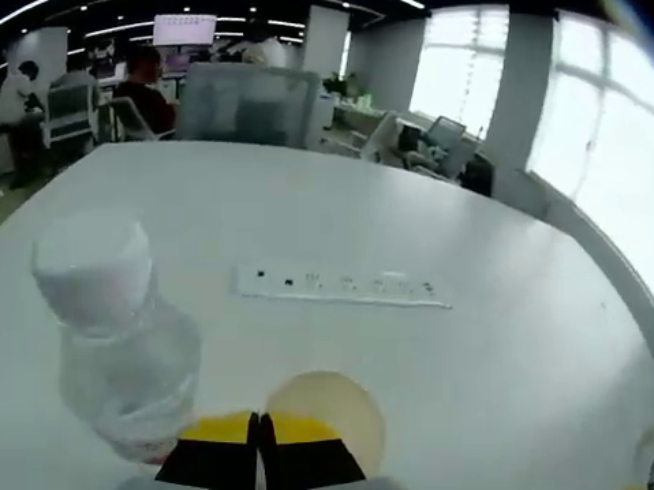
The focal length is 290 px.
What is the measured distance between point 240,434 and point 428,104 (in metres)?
4.196

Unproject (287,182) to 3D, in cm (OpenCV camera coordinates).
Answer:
(-7.0, -11.5, 51.7)

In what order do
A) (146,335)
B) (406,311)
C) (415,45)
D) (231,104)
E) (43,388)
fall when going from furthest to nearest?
(415,45)
(231,104)
(406,311)
(43,388)
(146,335)

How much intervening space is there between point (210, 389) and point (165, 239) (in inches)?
8.61

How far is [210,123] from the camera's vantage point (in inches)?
34.18

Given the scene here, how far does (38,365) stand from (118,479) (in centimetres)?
14.4

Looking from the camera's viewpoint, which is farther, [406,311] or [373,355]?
[406,311]

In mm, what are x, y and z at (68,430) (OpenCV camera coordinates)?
(-197, 144, 121)

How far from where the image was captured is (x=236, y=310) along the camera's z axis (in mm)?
265

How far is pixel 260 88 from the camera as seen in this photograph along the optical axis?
849 mm

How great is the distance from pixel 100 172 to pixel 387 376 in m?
0.653

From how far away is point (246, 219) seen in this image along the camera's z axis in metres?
0.396

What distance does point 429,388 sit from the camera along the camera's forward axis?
0.770 feet

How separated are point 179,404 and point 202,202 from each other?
0.372 m

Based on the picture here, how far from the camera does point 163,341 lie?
8.8cm

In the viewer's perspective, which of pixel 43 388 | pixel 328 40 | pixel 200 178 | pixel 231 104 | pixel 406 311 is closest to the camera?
pixel 43 388

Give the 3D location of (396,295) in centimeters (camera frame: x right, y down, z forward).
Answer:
(8.2, 5.7, 32.7)

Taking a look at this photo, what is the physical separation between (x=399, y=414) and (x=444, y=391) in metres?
0.056

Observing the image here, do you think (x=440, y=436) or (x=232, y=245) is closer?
(x=440, y=436)

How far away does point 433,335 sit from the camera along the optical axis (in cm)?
28.8

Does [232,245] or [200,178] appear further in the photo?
[200,178]

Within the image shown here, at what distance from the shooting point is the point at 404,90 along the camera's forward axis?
3.889 m

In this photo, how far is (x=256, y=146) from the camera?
66.7 centimetres
